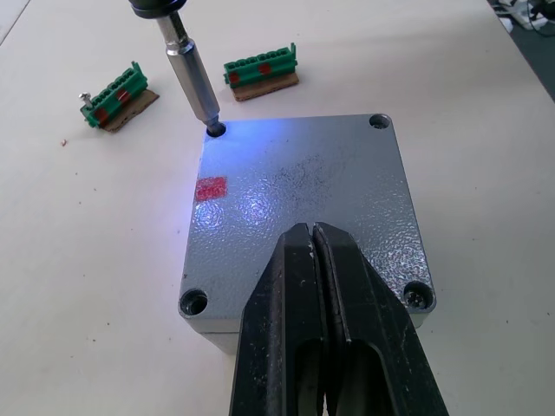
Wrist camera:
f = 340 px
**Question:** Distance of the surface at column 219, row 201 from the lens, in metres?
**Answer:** 0.111 metres

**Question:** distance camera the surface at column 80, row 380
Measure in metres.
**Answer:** 0.125 metres

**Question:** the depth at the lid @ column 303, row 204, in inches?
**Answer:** 4.3 inches

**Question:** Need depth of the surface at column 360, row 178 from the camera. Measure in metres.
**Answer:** 0.113 metres

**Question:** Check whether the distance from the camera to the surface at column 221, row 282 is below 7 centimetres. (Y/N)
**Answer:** N

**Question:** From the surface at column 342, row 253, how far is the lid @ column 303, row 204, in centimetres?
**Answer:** 3.2 centimetres

